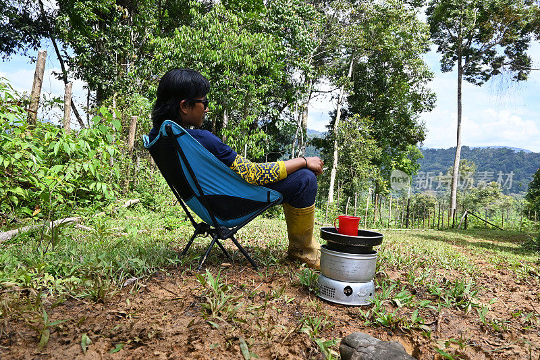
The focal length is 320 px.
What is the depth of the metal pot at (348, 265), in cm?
193.1
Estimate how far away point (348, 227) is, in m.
2.016
